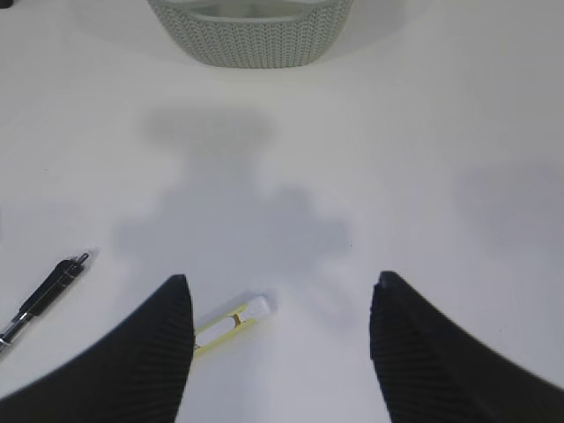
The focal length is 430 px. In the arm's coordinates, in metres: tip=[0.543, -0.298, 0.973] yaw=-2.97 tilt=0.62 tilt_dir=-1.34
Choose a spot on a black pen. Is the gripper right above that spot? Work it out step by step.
Black pen: pixel (67, 270)
Going straight down, the gripper lands at: (284, 280)
Gap right in the image ≈ -0.151 m
Gap up in the image ≈ 0.008 m
Image right, in the arm's axes = (cos(yaw), sin(yaw)) = (cos(-2.97), sin(-2.97)) = (-0.985, -0.171)
Image up, in the arm's axes = (-sin(yaw), cos(yaw)) = (0.171, -0.985)
Move = gap right × image right + gap up × image up = -0.151 × (-0.985, -0.171) + 0.008 × (0.171, -0.985) = (0.150, 0.018) m
New position = tip + move = (0.543, -0.298) + (0.150, 0.018) = (0.693, -0.280) m
Distance to move = √(0.150² + 0.018²) = 0.151 m
Lined up (within 0.02 m)? 0.151 ≥ 0.02, so no
